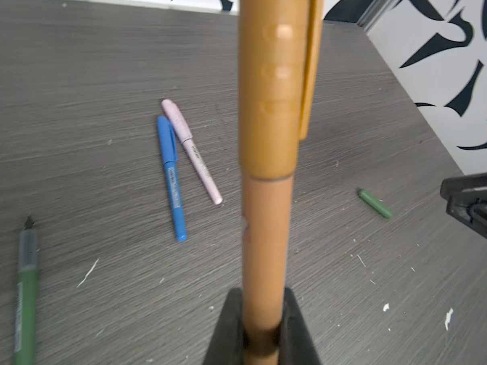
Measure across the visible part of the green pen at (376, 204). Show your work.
Real size ≈ 6.5 cm
Edges: (358, 189), (391, 216)
Apparent size = √((391 − 358)² + (216 − 189)²) = 43 px
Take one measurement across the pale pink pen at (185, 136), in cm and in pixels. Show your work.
Real size ≈ 14.1 cm
Edges: (165, 99), (221, 202)
Apparent size = √((221 − 165)² + (202 − 99)²) = 117 px
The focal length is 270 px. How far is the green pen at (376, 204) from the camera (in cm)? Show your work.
Depth = focal length × real size / apparent size = 270 × 6.5 / 43 = 40.8 cm
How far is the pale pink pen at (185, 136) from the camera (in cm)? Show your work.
Depth = focal length × real size / apparent size = 270 × 14.1 / 117 = 32.5 cm
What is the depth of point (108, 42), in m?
0.359
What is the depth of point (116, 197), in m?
0.271
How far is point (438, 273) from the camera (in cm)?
41.0
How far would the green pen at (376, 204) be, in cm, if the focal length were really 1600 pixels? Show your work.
Depth = focal length × real size / apparent size = 1600 × 6.5 / 43 = 241.9 cm
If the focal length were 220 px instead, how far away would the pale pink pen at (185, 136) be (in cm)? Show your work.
Depth = focal length × real size / apparent size = 220 × 14.1 / 117 = 26.5 cm
